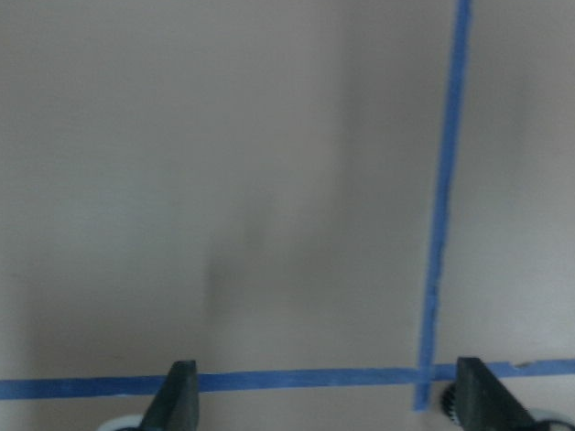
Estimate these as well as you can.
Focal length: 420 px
Q: If I drew a straight line from the spot at pixel (x=432, y=354) to the spot at pixel (x=78, y=371), how long would it be?
[a] 5.1 inches [b] 7.2 inches
A: [b] 7.2 inches
Q: Estimate the distance between the camera and the spot at pixel (x=394, y=400).
[a] 9.1 inches [b] 33.0 inches [c] 17.3 inches
A: [a] 9.1 inches
Q: The spot at pixel (x=538, y=212) or the spot at pixel (x=78, y=371), farther from camera?
[a] the spot at pixel (x=78, y=371) [b] the spot at pixel (x=538, y=212)
A: [b] the spot at pixel (x=538, y=212)
Q: Can you tell how far the spot at pixel (x=128, y=338) is from the camera?
[a] 5.7 inches [b] 8.1 inches
A: [b] 8.1 inches
